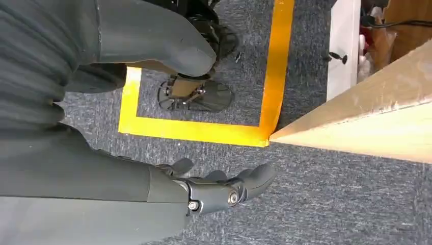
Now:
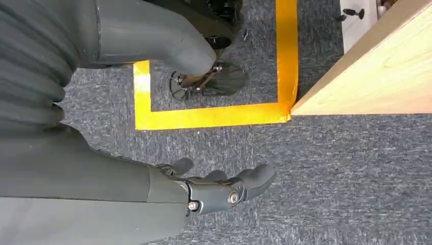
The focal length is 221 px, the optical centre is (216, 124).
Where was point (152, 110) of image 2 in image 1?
[137, 115]
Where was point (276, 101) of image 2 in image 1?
[257, 125]
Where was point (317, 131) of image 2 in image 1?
[291, 160]
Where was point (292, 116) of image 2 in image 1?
[270, 142]
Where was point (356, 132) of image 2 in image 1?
[328, 167]
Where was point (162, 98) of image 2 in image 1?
[148, 105]
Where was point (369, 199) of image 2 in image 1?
[331, 232]
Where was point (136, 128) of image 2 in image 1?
[119, 130]
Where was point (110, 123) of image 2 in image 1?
[94, 122]
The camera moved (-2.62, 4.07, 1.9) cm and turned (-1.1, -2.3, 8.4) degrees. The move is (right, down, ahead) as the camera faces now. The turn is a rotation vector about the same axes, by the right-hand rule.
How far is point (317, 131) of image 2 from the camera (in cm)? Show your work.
Match in image 1: (291, 160)
Lens distortion: small
Corrected for the turn = (291, 160) rotated by (1.1, 2.3, -8.4) degrees = (305, 144)
Disparity in y = 144 − 131 = 13 px
Pixels from centre = 144 − 124 = 20 px
Depth = (focal length × move down − pixels from centre × move ahead) / disparity = (221 × 4.07 − 20 × 1.9) / 13 = (899.47 − 38) / 13 = 861.47 / 13 = 66.3 cm
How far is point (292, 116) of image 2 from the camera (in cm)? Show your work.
Match in image 1: (270, 142)
Lens distortion: small
Corrected for the turn = (270, 142) rotated by (1.1, 2.3, -8.4) degrees = (281, 129)
Disparity in y = 129 − 116 = 13 px
Pixels from centre = 129 − 124 = 5 px
Depth = (focal length × move down − pixels from centre × move ahead) / disparity = (221 × 4.07 − 5 × 1.9) / 13 = (899.47 − 9.5) / 13 = 889.97 / 13 = 68.5 cm
